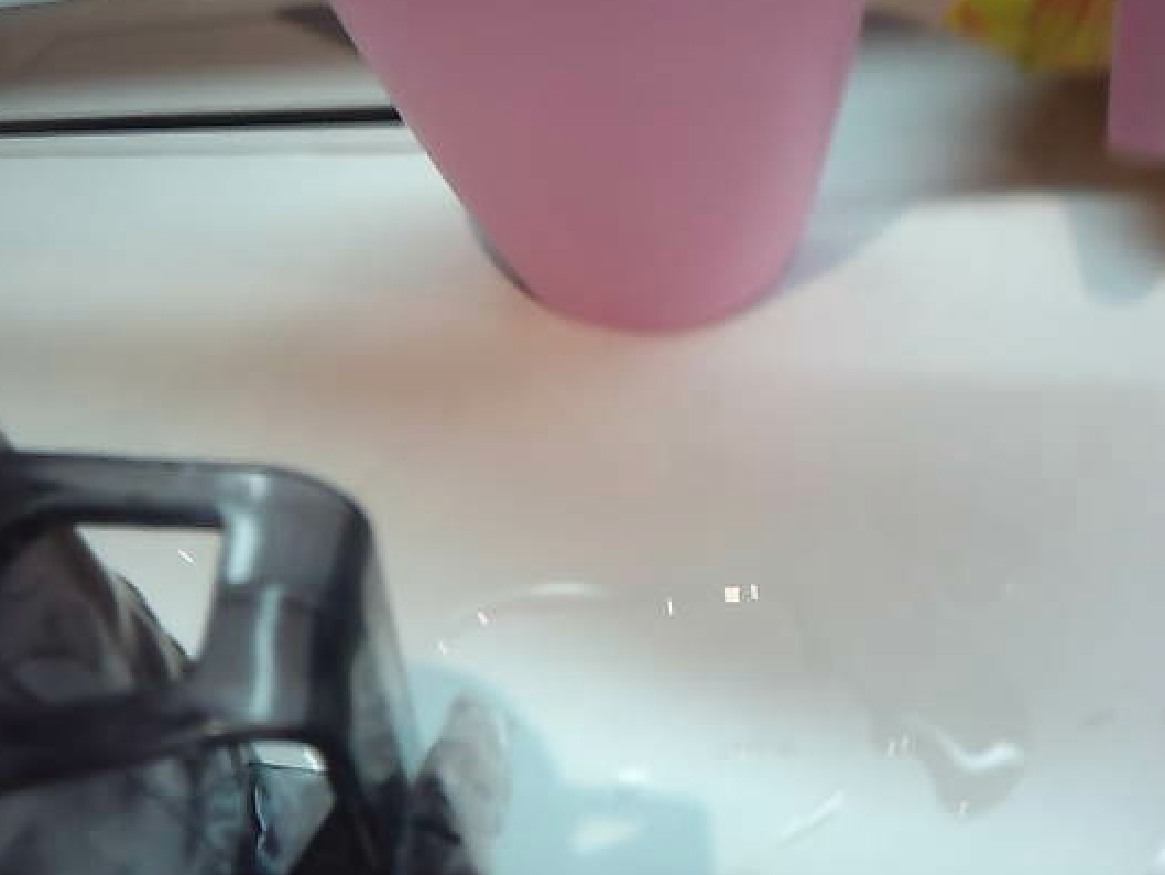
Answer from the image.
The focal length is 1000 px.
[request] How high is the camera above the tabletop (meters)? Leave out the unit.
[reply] 0.191
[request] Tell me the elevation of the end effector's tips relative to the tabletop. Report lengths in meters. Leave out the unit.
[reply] 0.102
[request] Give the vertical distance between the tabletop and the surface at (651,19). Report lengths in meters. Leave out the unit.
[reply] 0.096
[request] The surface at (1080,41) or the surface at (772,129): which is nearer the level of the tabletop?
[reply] surface at (1080,41)
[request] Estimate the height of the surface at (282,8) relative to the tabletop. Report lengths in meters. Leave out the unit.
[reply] 0.000
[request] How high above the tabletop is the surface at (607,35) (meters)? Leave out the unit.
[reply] 0.095
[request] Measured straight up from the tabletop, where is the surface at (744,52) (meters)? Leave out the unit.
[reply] 0.083
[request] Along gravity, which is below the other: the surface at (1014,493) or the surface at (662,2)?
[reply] surface at (1014,493)
